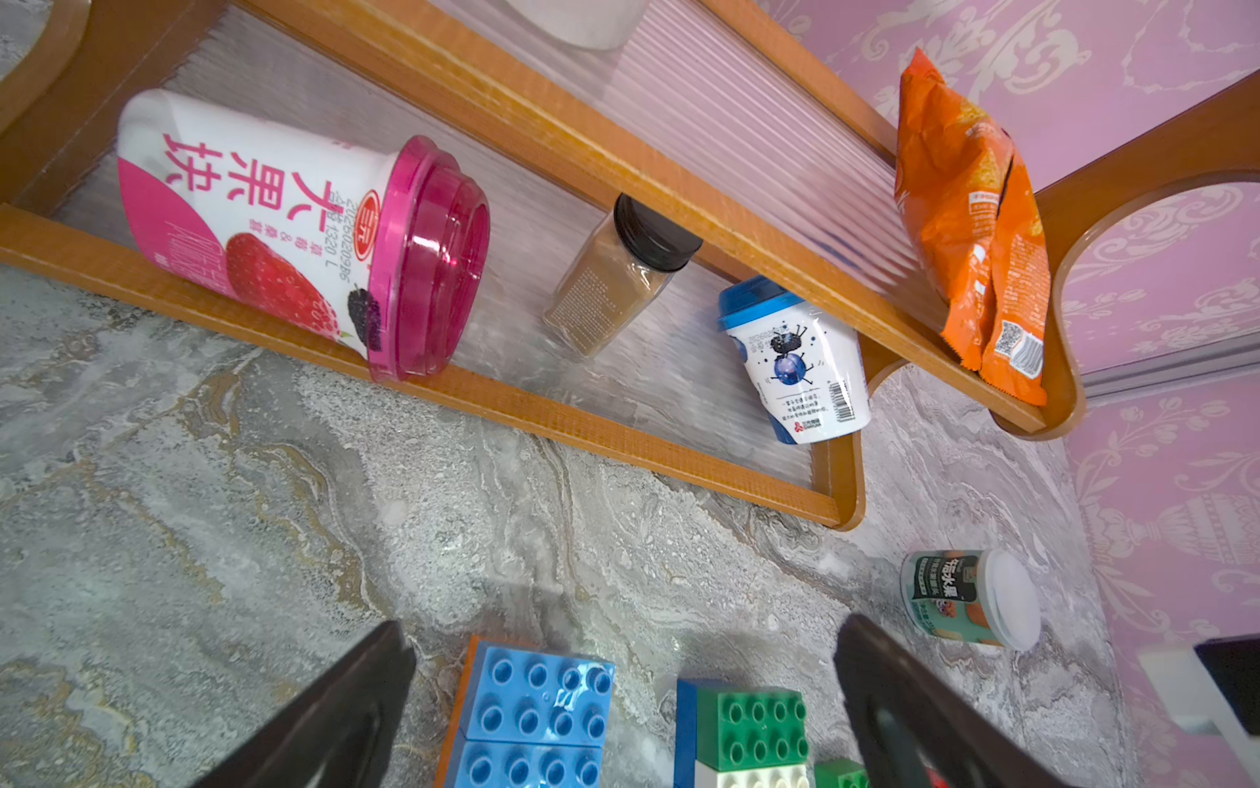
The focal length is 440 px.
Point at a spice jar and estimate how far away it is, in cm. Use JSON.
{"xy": [614, 287], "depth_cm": 21.9}
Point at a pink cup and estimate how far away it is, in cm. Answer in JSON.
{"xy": [273, 224], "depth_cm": 15.9}
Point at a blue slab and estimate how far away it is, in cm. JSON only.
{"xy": [531, 710], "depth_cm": 18.9}
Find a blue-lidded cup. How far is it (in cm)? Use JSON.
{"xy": [797, 368], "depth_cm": 29.7}
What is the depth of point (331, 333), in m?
0.184
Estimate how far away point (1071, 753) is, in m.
0.442
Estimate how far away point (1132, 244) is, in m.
0.487
